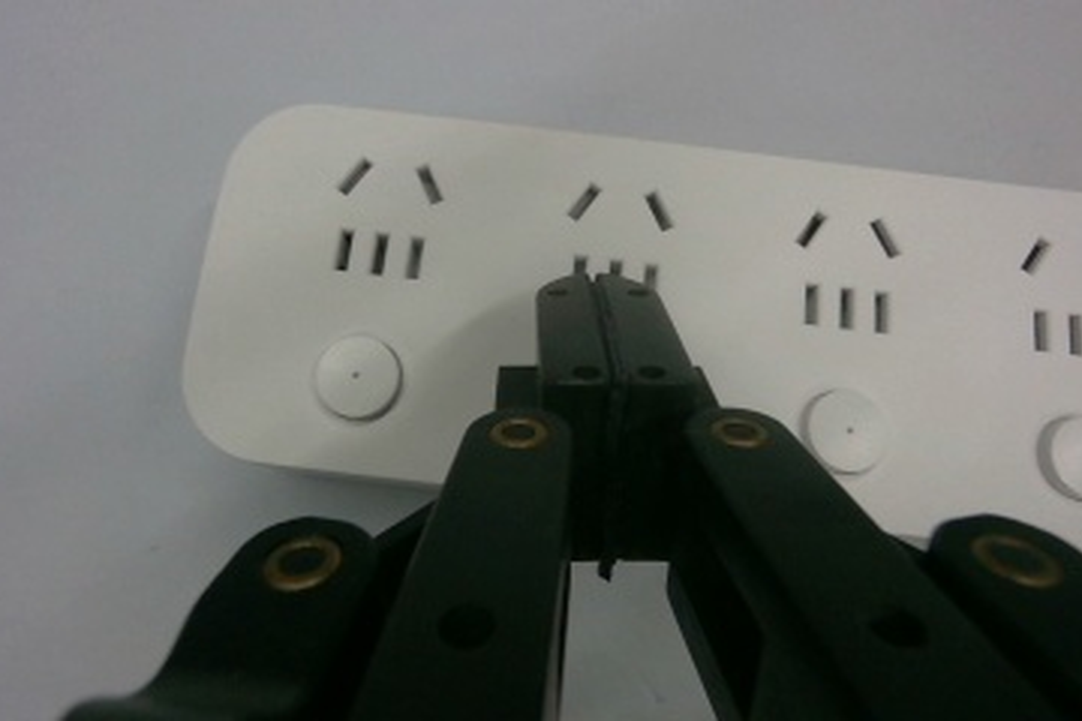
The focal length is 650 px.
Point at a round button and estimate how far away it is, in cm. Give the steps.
Pixel: (359, 368)
Edges: (317, 378), (401, 378)
Span in the image = 401 − 317 = 84 px
Actual span ≈ 1.4 cm
Distance from the camera = focal length × actual span ÷ span in the image = 650 × 1.4 ÷ 84 = 10.8 cm
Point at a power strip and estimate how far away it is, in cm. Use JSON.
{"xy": [933, 316], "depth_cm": 11.7}
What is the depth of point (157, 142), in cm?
15.4
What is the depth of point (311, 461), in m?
0.110
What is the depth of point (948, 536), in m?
0.061
